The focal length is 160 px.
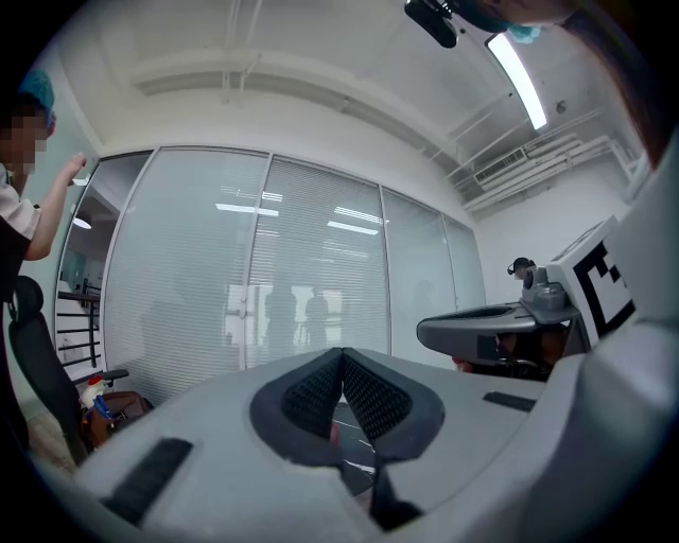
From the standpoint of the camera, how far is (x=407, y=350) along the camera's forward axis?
1.238 metres

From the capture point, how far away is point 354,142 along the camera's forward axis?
1.529 metres

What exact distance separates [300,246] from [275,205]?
0.355 meters

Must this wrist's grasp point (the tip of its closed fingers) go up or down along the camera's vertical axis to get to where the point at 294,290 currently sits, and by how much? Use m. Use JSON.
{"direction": "down", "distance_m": 0.079}

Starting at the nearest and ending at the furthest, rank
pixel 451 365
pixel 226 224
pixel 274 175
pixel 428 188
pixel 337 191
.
pixel 226 224 < pixel 274 175 < pixel 337 191 < pixel 451 365 < pixel 428 188

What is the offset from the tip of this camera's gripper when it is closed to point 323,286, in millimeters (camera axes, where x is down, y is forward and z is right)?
(66, 956, -126)

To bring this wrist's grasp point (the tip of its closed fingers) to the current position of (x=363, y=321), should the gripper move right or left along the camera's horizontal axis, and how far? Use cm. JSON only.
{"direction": "right", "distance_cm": 15.9}

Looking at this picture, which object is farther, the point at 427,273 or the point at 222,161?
the point at 427,273

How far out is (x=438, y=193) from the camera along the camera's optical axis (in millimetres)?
2039

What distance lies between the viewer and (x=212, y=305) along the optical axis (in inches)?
30.19

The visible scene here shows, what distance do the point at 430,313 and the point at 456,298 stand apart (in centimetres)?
57.5

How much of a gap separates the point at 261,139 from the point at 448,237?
235.6cm

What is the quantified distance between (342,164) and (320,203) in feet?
1.776

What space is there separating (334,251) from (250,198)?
2.319ft

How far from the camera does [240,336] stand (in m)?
0.800

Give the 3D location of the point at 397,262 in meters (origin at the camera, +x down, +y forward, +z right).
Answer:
(-0.059, 1.372, 0.503)

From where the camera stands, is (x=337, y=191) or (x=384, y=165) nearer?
(x=337, y=191)

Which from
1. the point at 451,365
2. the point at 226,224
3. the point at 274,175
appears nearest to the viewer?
the point at 226,224

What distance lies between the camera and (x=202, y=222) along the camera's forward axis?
2.656ft

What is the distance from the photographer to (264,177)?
1.036 metres

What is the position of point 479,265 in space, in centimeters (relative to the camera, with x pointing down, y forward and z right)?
(-5.8, 215.5, 228.1)

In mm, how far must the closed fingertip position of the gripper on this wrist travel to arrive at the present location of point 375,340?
1170

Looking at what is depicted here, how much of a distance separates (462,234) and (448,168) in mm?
1344

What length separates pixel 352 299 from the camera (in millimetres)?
1135

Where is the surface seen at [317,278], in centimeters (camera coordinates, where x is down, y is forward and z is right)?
(6.2, 106.3, -15.3)

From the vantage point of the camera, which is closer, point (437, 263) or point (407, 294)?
point (407, 294)

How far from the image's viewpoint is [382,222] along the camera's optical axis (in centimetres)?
140.5
